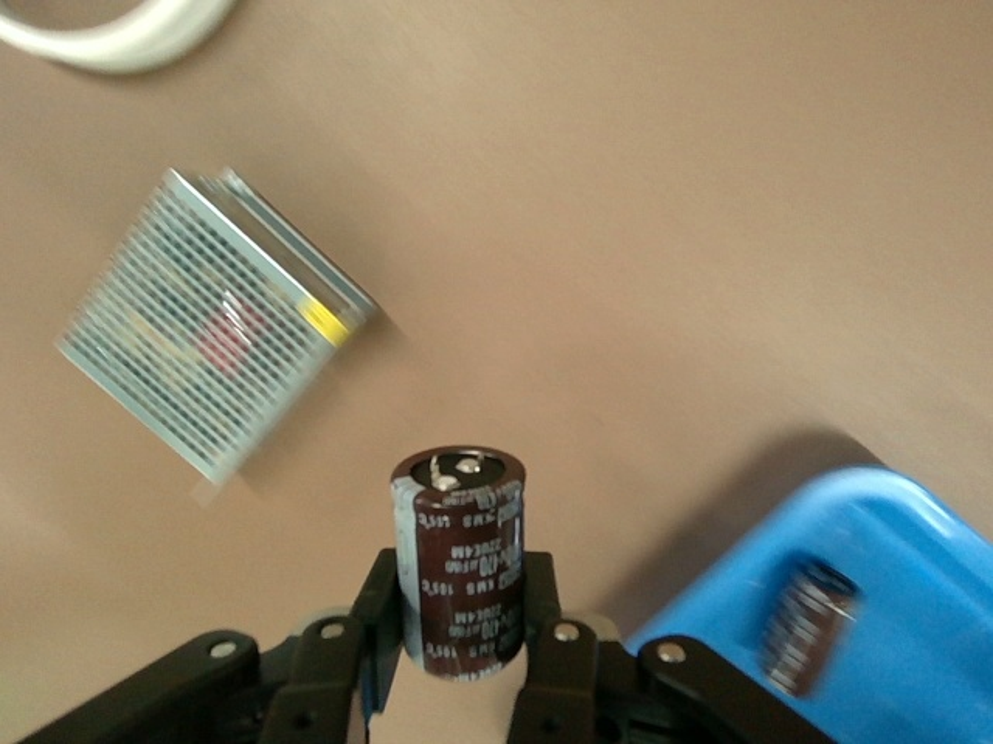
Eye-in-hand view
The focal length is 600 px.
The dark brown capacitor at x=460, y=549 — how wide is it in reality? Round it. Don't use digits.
One inch.

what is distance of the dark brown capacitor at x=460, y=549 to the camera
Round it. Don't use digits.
Five inches.

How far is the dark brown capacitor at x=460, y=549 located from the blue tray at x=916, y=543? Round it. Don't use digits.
Eleven inches.

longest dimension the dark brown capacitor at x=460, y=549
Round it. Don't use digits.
Two inches.

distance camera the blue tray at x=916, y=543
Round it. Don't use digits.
Twelve inches.

